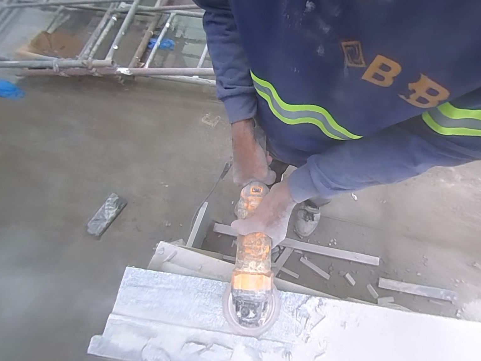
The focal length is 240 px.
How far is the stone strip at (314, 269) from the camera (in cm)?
121.8
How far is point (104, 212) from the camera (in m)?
1.318
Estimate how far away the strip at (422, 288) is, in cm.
116.9
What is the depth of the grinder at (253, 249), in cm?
45.8
